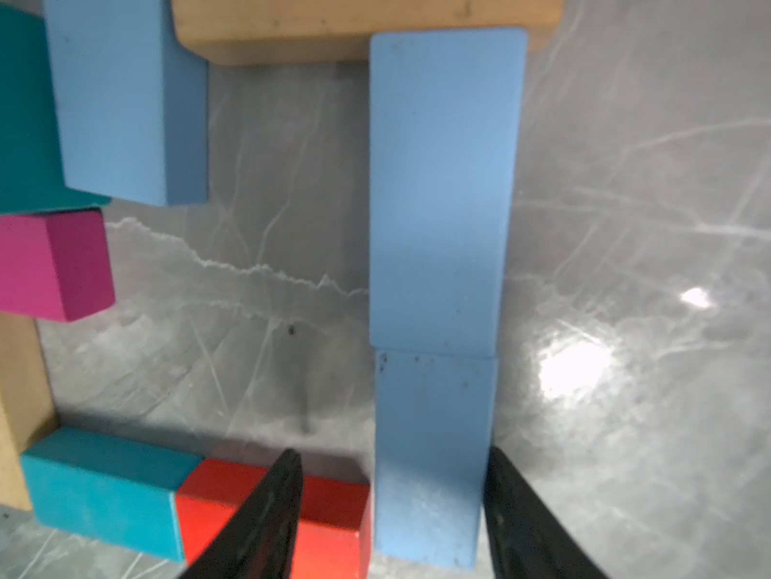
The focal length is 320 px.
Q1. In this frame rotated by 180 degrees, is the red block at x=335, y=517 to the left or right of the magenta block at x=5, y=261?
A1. left

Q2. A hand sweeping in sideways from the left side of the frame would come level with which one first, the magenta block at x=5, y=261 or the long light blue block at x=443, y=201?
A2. the magenta block

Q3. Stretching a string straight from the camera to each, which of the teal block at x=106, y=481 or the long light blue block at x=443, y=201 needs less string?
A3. the long light blue block

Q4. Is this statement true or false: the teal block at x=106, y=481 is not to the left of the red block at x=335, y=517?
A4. false

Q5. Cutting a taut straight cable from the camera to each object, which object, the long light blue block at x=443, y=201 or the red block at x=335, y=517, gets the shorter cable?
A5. the long light blue block

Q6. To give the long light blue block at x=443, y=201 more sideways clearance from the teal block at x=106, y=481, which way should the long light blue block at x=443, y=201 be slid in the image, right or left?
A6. right

